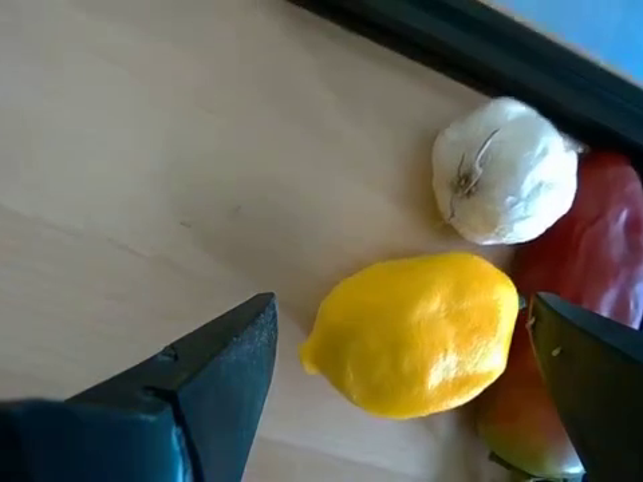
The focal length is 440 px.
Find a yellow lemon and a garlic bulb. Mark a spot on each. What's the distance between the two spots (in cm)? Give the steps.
Yellow lemon: pixel (407, 343), depth: about 11.9 cm
Garlic bulb: pixel (505, 161), depth: about 12.9 cm
Offset in the image plane: about 6.0 cm
Depth offset = 12.9 - 11.9 = 1.0 cm
Distance = sqrt(offset in the image plane^2 + depth offset^2) = sqrt(6.0^2 + 1.0^2) = 6.1 cm
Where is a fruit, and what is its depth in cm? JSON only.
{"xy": [583, 263], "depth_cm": 14.8}
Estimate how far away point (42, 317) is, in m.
0.136
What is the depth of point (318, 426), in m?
0.156
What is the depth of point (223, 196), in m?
0.147
